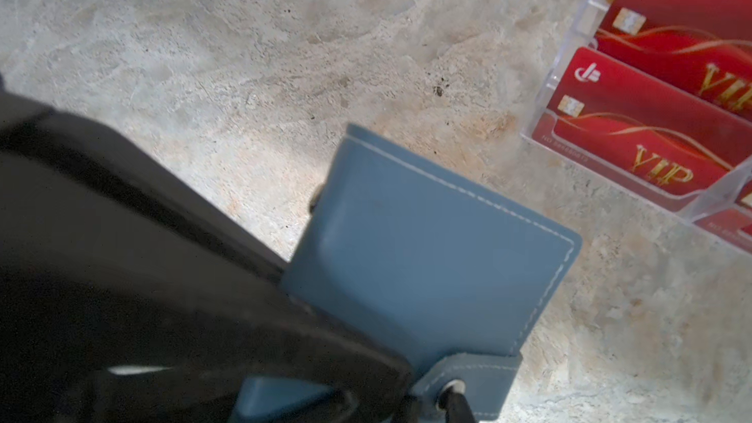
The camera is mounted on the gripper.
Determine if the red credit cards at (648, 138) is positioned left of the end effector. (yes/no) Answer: no
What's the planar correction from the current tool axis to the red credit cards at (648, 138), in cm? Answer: It's 11.0 cm right and 4.6 cm up.
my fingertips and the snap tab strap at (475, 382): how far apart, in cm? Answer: 1.7 cm from the fingertips.
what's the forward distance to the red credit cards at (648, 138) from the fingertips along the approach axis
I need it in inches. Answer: 4.0 in forward.
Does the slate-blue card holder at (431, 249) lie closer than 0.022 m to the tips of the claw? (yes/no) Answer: no
